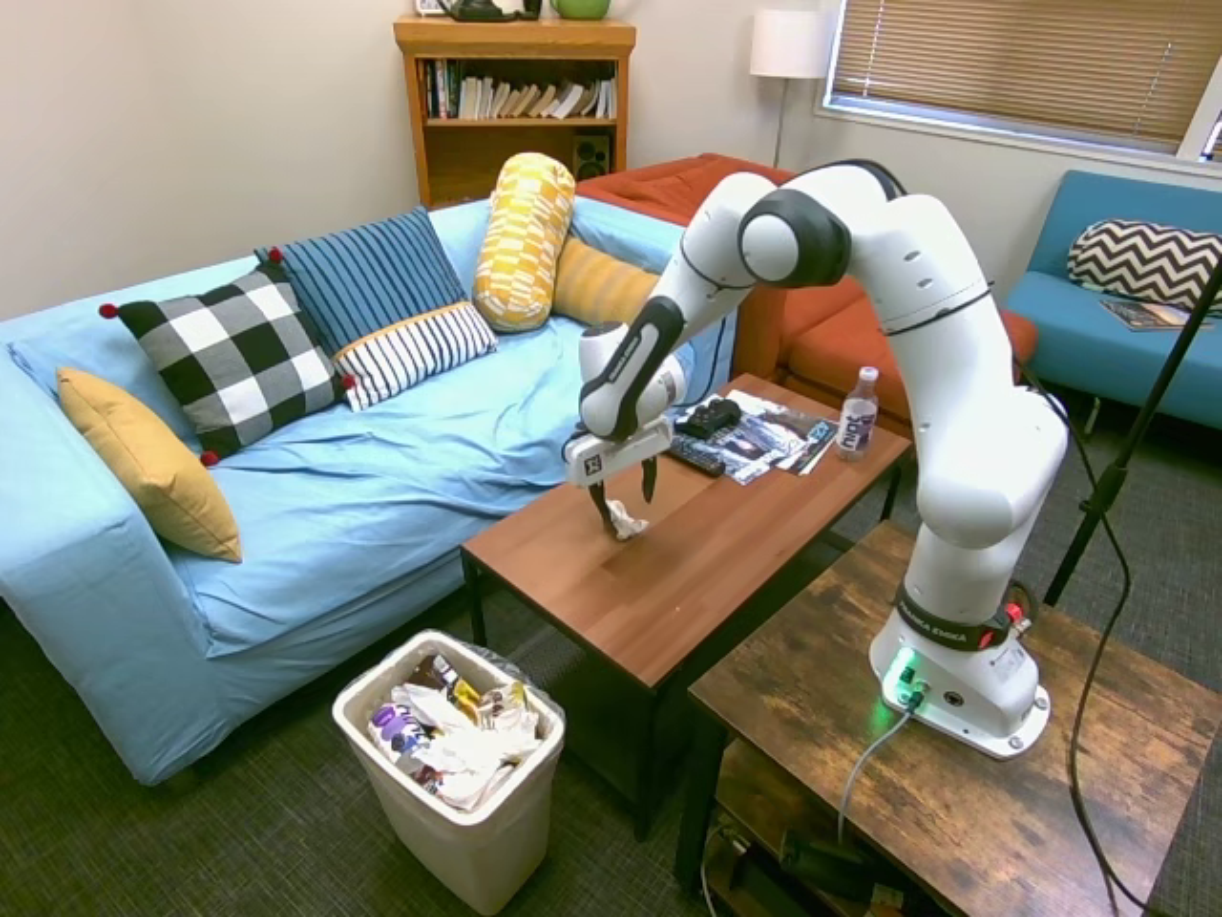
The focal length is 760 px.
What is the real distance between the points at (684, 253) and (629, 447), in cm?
41.4
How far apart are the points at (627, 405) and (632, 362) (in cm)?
6.8
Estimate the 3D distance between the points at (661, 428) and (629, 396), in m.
0.268
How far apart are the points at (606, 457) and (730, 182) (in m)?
0.514
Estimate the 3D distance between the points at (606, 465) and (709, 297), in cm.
40.4
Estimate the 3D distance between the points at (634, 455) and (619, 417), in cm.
23.5
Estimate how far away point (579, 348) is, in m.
1.171
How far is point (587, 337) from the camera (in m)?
1.155
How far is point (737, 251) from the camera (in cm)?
89.0
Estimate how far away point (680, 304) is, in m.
0.952
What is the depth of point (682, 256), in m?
0.943
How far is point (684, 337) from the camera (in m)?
0.974
